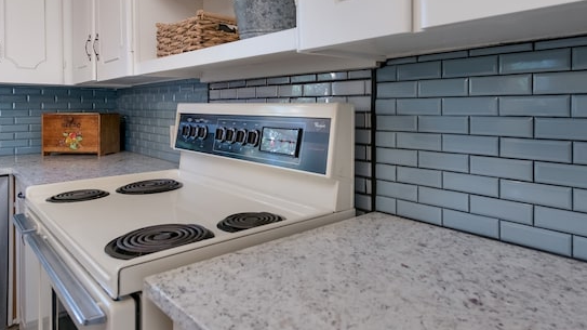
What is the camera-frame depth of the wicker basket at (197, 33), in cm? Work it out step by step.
Opposite edges: (156, 39), (235, 22)
True span across the line of sight ≈ 28.9 cm
Span in the image = sqrt((235 - 156)^2 + (39 - 22)^2) = 81 px
Focal length ≈ 390 px
Distance from the camera = focal length * true span / span in the image = 390 * 28.9 / 81 = 139.1 cm
